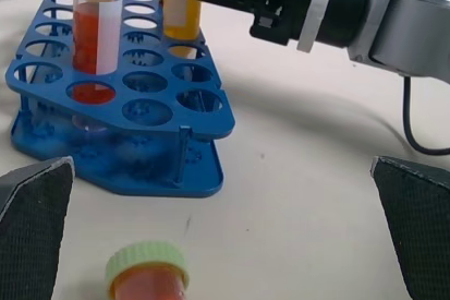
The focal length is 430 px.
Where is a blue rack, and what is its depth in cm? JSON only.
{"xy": [151, 152], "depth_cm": 26.5}
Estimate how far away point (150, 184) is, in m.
0.246
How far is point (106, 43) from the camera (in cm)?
25.8
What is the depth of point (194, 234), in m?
0.224
